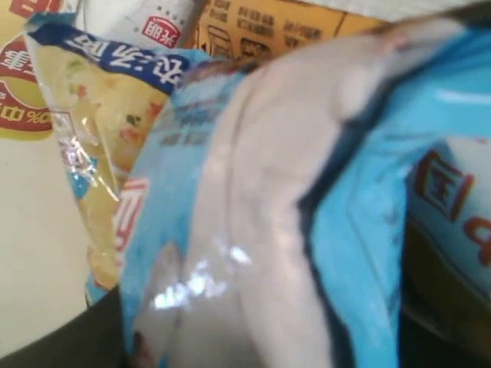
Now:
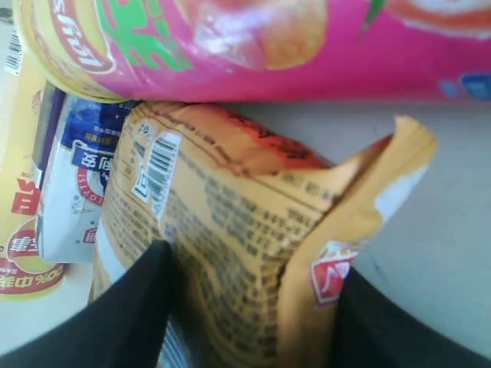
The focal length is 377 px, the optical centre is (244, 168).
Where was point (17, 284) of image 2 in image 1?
[3, 115]
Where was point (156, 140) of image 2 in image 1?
out of view
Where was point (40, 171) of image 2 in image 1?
out of view
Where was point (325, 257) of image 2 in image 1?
out of view
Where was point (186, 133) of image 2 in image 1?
out of view
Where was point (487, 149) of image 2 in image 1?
out of view
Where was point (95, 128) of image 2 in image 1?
out of view
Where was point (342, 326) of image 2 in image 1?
on the gripper
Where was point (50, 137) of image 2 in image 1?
out of view
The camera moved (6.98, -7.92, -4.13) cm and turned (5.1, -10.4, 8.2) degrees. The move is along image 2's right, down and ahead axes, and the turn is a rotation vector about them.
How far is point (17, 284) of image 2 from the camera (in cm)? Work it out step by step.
Match in image 1: (3, 115)
Lens distortion: small
With the camera's turn undone = (3, 115) rotated by (-5.1, 10.4, -8.2) degrees = (89, 179)
Disparity in y = 179 - 284 = -105 px
Pixels from centre = 179 - 168 = 11 px
Depth = (focal length * move down - pixels from centre * move ahead) / disparity = (377 * (-7.92) - 11 * (-4.13)) / (-105) = (-2985.84 - (-45.43)) / (-105) = -2940.41 / (-105) = 28.0 cm
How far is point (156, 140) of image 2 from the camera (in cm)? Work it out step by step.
Match in image 1: out of view, so can't triangulate
Estimated depth ~ 12.8 cm
